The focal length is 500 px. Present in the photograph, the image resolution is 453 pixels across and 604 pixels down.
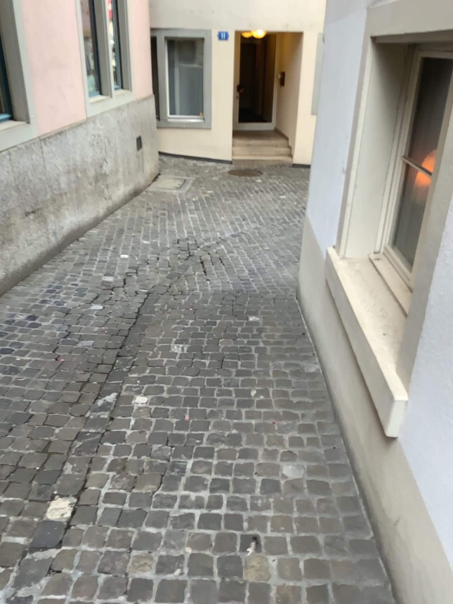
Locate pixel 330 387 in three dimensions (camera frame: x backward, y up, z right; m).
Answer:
(-2.68, -0.49, 0.56)

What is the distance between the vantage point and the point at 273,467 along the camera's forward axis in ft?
7.37

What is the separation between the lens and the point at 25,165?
14.3ft

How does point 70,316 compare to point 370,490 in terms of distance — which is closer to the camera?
point 370,490

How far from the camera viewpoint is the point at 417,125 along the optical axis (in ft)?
7.75

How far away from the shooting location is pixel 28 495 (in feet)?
6.78

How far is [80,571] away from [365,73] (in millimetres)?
2350

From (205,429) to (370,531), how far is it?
940 millimetres

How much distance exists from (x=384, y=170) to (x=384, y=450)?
1327 millimetres

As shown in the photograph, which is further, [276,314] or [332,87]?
[276,314]

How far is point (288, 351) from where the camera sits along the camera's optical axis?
327 cm

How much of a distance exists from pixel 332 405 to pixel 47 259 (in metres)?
3.26

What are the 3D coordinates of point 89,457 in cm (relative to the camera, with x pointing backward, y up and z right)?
(-231, -75, -63)

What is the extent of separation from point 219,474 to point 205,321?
1645mm

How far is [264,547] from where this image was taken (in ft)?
6.04

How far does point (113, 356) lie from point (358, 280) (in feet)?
5.46

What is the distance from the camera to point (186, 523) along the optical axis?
195 centimetres

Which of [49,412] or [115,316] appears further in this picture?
[115,316]

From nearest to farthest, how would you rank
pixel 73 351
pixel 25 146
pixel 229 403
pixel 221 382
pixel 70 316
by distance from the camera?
1. pixel 229 403
2. pixel 221 382
3. pixel 73 351
4. pixel 70 316
5. pixel 25 146

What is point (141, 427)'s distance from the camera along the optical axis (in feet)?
8.33

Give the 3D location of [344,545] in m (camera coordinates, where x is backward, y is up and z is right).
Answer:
(-1.84, -0.92, 0.44)

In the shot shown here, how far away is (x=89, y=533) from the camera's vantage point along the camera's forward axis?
6.25 feet

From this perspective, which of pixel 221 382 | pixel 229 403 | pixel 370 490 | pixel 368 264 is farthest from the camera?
pixel 221 382
